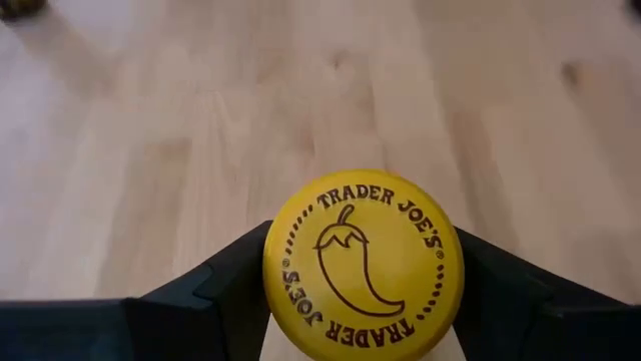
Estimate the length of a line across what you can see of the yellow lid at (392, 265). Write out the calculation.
Physical size ≈ 4.6 cm
Edge pixels: (263, 265), (462, 265)
Apparent size = 462 - 263 = 199 px
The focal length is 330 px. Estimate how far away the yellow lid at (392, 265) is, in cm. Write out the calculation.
Distance = focal length · physical size / apparent size = 330 · 4.6 / 199 = 7.6 cm
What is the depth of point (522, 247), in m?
0.187
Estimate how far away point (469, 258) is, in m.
0.080
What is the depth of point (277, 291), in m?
0.075
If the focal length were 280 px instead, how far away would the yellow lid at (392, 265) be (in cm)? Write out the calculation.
Distance = focal length · physical size / apparent size = 280 · 4.6 / 199 = 6.5 cm
